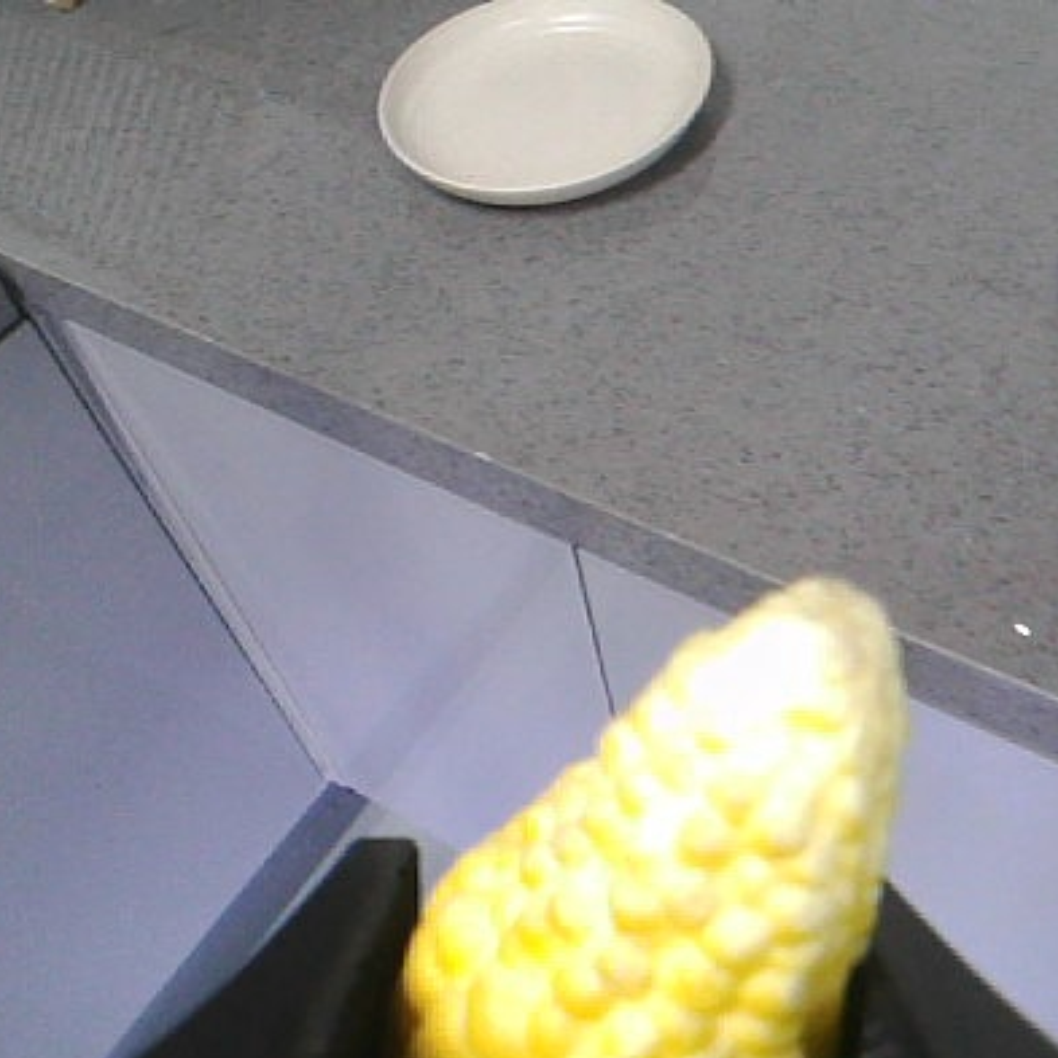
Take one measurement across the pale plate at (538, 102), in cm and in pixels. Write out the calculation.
True size ≈ 19.4 cm
Edge pixels: (380, 102), (701, 102)
Size in pixels = 701 − 380 = 321 px
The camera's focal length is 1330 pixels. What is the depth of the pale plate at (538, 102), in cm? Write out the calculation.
Depth = focal length × true size / size in pixels = 1330 × 19.4 / 321 = 80.4 cm
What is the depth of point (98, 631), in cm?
101.4
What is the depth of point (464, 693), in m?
0.93
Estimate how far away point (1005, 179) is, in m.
0.70
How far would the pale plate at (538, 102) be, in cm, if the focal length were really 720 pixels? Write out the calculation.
Depth = focal length × true size / size in pixels = 720 × 19.4 / 321 = 43.5 cm
